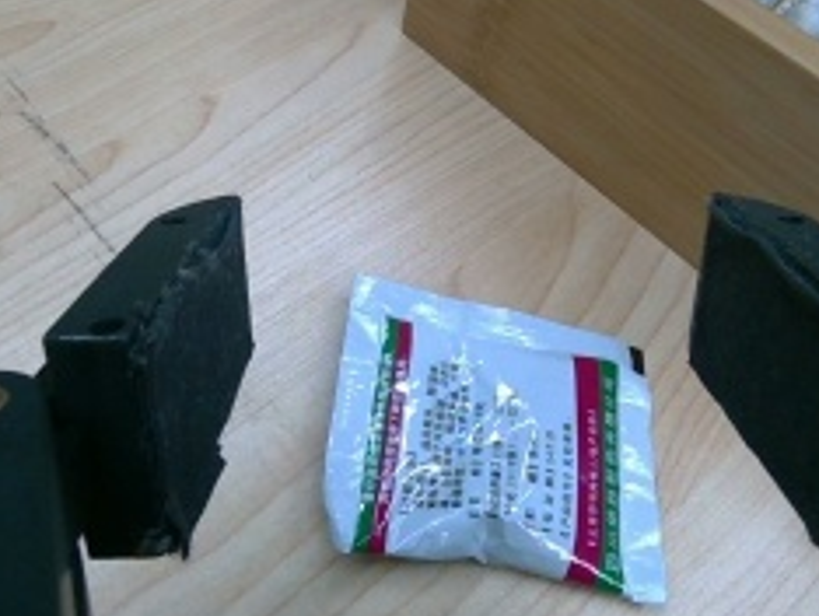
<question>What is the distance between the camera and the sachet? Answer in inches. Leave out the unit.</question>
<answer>7.1</answer>
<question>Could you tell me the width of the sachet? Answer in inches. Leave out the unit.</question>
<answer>3.1</answer>
